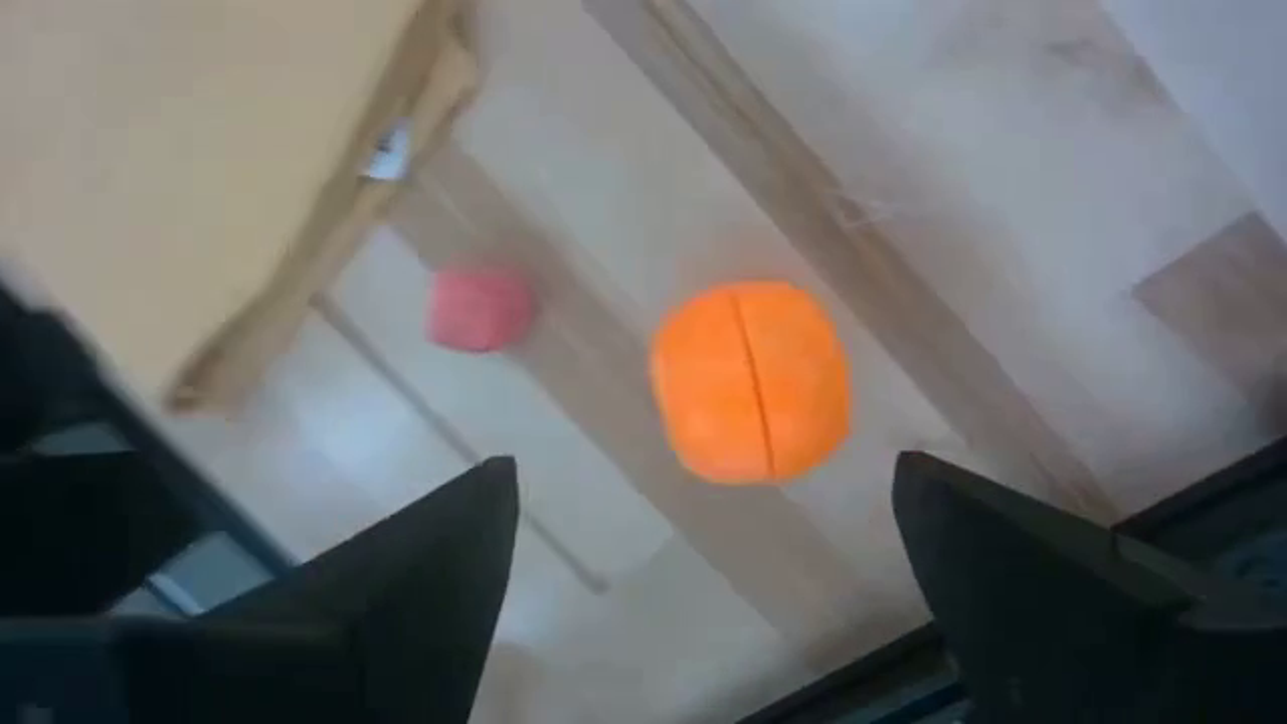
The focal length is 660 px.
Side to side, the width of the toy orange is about 0.046 meters.
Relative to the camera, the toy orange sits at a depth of 0.152 meters.
